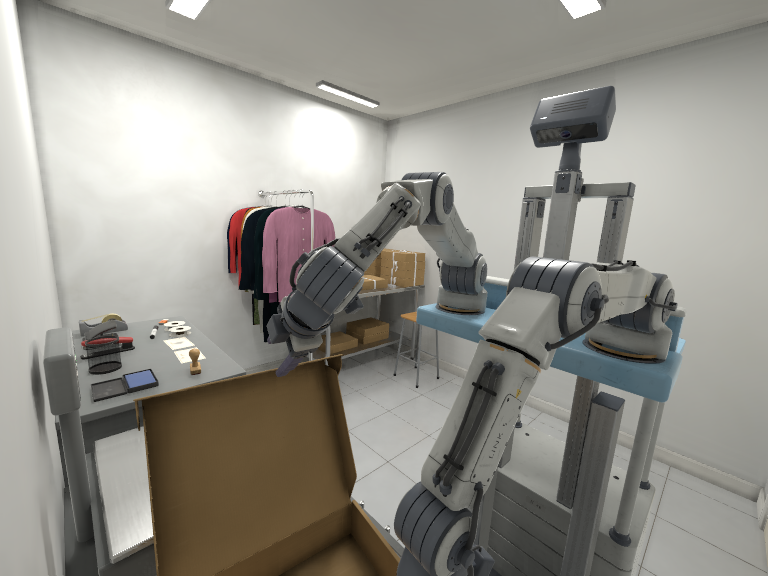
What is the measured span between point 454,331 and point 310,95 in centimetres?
295.4

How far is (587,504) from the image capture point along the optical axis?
861mm

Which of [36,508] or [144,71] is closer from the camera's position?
[36,508]

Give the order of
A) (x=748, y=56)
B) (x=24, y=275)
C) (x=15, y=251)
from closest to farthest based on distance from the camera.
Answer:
1. (x=15, y=251)
2. (x=24, y=275)
3. (x=748, y=56)

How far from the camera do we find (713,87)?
1.855m

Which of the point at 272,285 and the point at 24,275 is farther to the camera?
the point at 272,285

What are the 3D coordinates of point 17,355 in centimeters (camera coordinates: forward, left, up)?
(42.1, 46.3, -8.5)

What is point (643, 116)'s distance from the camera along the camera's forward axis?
2084 mm

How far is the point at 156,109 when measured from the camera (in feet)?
7.386

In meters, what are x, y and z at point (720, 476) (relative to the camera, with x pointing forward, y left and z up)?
(1.980, -2.000, -1.121)

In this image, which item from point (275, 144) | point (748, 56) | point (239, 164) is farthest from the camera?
point (275, 144)

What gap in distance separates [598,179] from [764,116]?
76.6 centimetres

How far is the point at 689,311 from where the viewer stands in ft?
6.620

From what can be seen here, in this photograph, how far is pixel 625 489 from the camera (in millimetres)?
908

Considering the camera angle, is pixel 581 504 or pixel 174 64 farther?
pixel 174 64

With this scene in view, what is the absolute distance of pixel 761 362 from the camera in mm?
1825

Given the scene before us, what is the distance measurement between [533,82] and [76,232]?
332.1cm

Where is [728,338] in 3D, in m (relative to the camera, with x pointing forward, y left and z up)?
(1.909, -1.975, -0.289)

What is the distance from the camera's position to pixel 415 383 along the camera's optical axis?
3097 millimetres

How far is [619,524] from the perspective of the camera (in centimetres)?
91.8

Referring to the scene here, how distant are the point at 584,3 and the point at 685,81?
88.9cm

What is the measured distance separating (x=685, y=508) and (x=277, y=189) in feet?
11.447

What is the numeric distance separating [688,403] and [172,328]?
2904 mm
